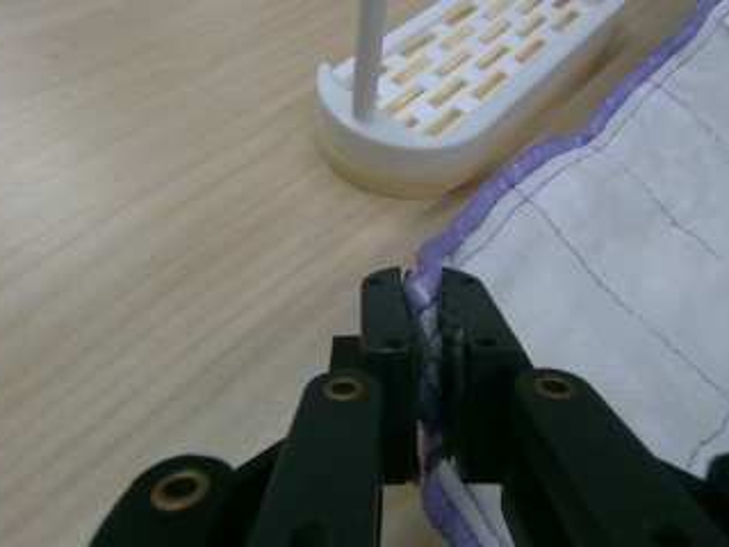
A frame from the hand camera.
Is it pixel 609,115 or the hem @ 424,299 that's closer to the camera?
hem @ 424,299
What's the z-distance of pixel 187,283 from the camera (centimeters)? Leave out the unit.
15.4
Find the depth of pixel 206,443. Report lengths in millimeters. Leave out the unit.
129
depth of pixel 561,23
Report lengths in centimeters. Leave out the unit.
21.7
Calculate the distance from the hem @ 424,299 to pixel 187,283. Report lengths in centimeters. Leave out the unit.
8.6
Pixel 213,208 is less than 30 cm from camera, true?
Yes.
